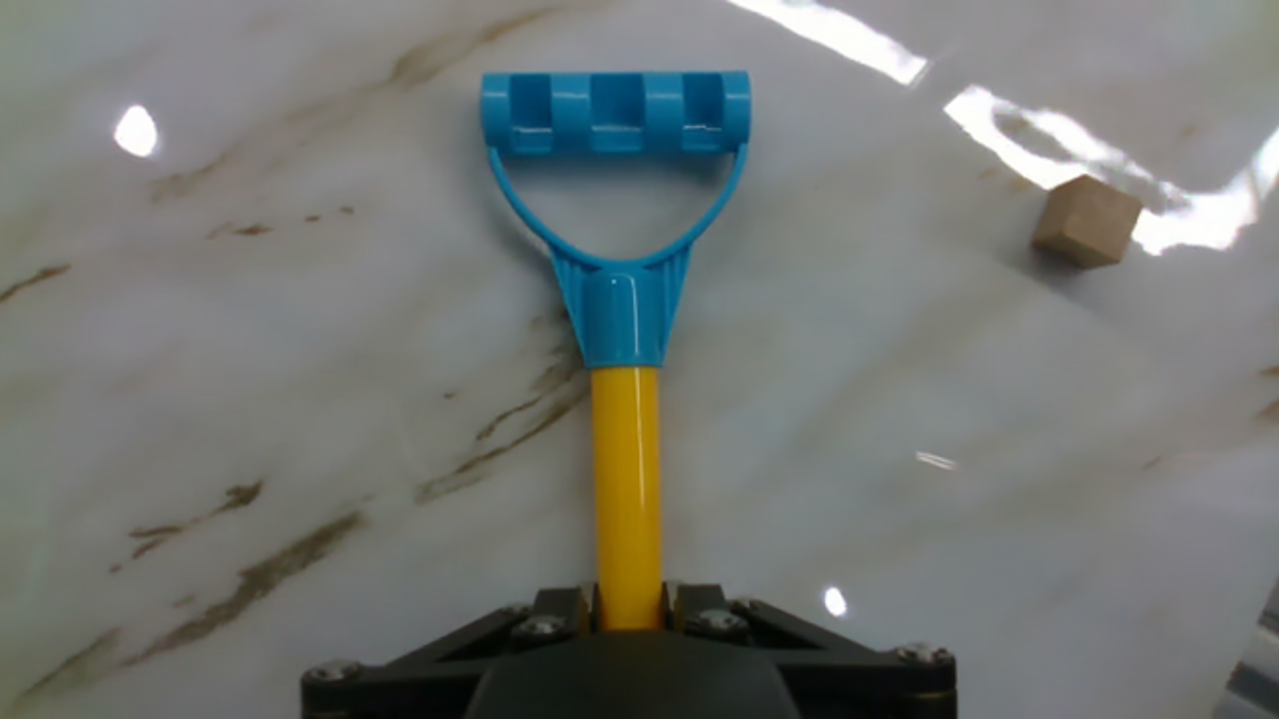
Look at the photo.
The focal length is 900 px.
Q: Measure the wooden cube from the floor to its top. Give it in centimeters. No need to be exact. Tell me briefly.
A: It's 2 cm tall.
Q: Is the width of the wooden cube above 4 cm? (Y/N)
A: N
